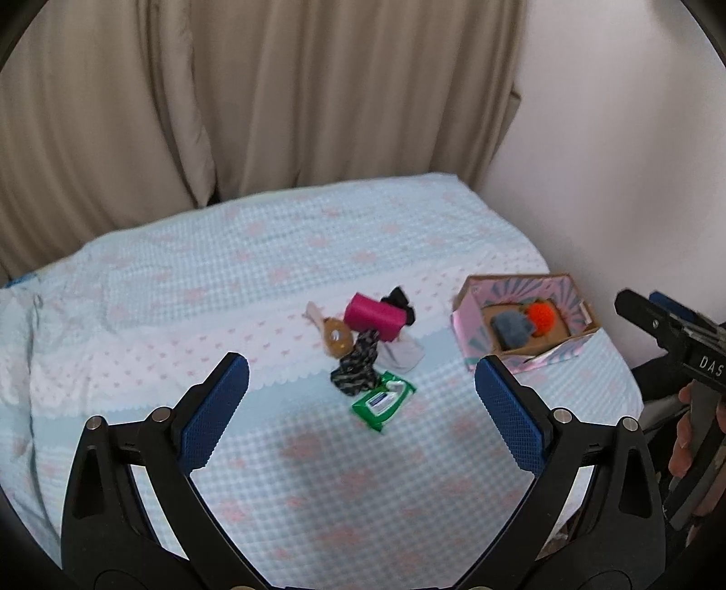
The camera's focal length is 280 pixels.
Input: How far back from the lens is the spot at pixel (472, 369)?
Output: 50.2cm
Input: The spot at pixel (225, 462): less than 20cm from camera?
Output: no
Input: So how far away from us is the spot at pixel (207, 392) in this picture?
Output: 7.6cm
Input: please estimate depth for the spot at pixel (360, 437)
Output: 39.9cm
